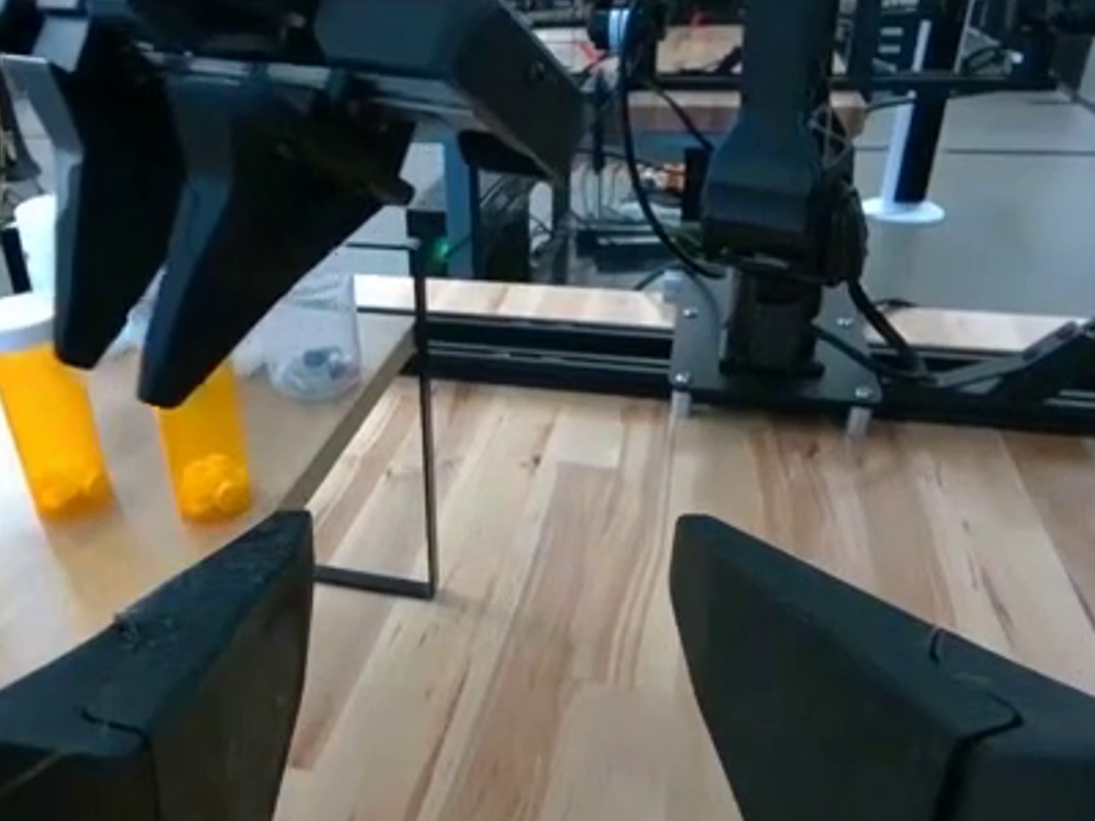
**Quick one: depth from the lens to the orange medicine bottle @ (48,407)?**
The depth is 24.0 centimetres.

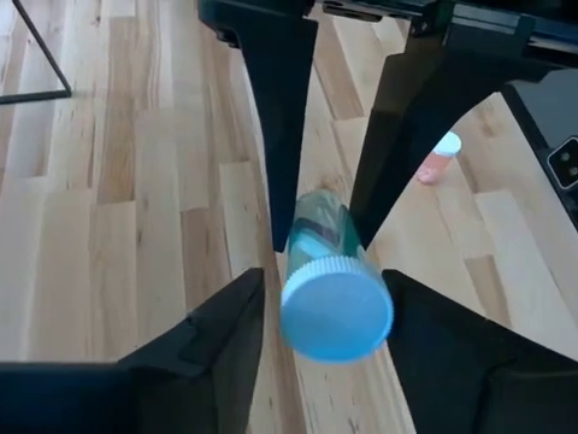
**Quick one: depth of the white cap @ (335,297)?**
The depth is 8.7 centimetres.

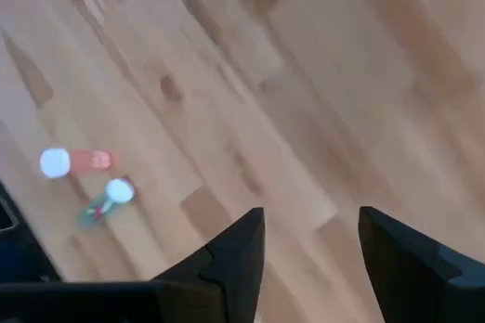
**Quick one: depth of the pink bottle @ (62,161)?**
The depth is 27.3 centimetres.

